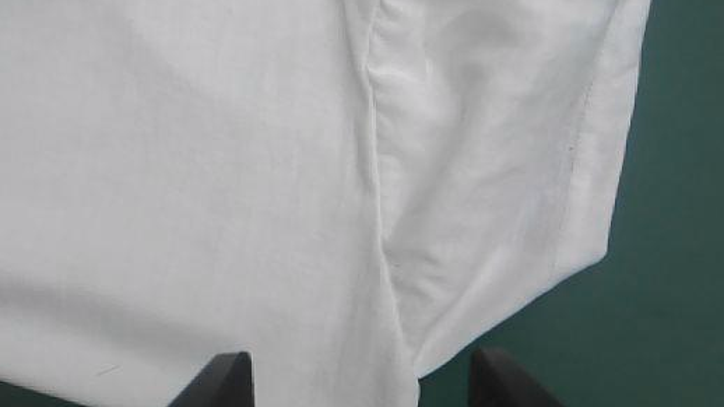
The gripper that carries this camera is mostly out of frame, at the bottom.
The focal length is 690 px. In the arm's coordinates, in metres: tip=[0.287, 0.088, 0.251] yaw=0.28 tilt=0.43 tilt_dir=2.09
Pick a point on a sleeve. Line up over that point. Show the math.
Sleeve: pixel (530, 127)
Spot straight below the gripper: (389, 319)
Offset right in the picture ≈ 0.054 m
Offset up in the picture ≈ 0.077 m
Picture right, in the arm's axes = (cos(yaw), sin(yaw)) = (cos(0.28), sin(0.28)) = (0.961, 0.276)
Picture up, in the arm's axes = (-sin(yaw), cos(yaw)) = (-0.276, 0.961)
Move = offset right × picture right + offset up × picture up = 0.054 × (0.961, 0.276) + 0.077 × (-0.276, 0.961) = (0.031, 0.089) m
Goal = tip + move = (0.287, 0.088) + (0.031, 0.089) = (0.318, 0.177) m
Length of the move = √(0.031² + 0.089²) = 0.094 m
Lined up already (within 0.02 m)? 0.094 ≥ 0.02, so no
